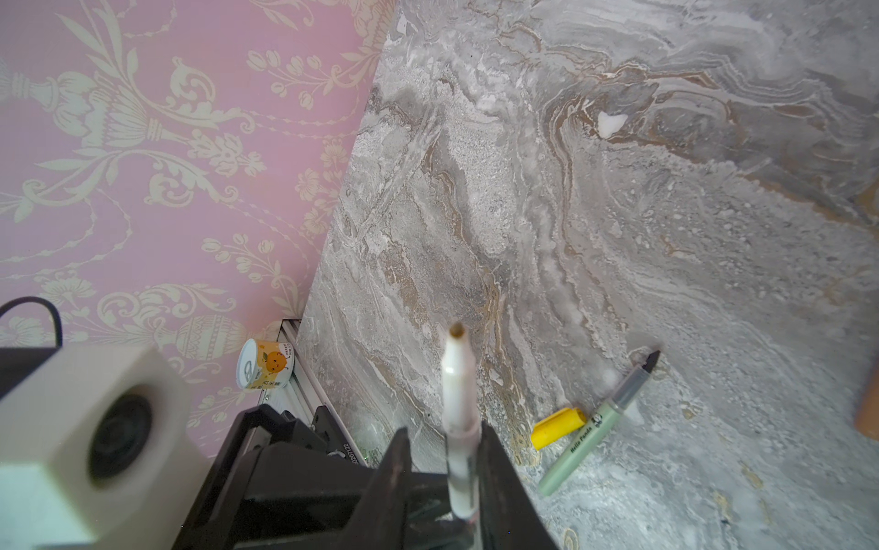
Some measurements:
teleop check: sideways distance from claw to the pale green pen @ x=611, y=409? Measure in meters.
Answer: right: 0.108 meters
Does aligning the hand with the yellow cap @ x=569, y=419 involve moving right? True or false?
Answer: true
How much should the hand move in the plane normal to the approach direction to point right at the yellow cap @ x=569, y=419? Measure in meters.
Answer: right: 0.089 meters, down: 0.094 meters
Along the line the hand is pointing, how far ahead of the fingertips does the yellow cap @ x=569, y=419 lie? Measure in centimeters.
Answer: around 8.3 centimeters
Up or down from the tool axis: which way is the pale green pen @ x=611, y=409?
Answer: down
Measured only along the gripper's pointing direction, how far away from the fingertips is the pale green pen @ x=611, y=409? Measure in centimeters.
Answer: around 7.3 centimeters
